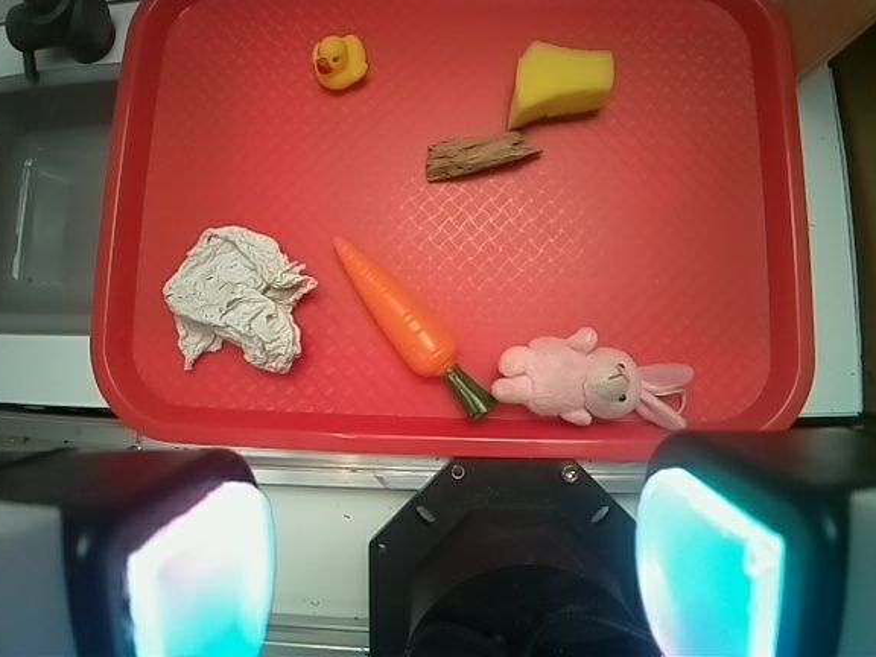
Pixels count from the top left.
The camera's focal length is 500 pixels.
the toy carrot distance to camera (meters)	0.270
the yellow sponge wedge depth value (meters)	0.281
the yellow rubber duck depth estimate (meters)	0.294
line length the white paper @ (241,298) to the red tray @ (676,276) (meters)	0.245
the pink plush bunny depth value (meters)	0.259
